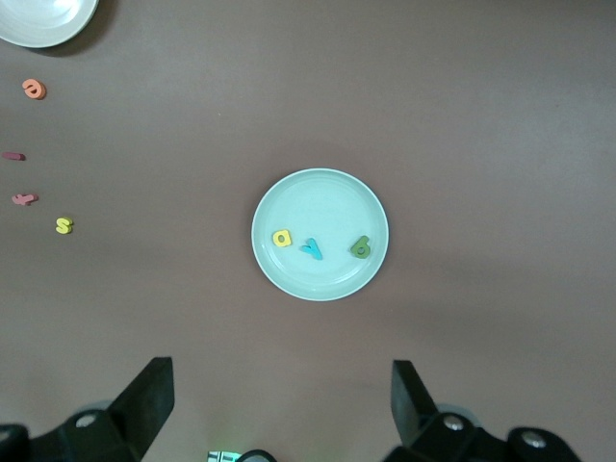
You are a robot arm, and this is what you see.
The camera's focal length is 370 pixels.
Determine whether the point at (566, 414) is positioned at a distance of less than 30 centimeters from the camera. No
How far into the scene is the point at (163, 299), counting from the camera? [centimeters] The point at (163, 299) sits about 60 centimeters away.
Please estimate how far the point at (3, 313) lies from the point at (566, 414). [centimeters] approx 95 centimeters
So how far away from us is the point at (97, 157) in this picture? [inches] Estimated at 22 inches.
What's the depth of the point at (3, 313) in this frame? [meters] The camera is 0.62 meters from the point at (3, 313).
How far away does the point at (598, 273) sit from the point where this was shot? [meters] 0.56 meters from the camera.
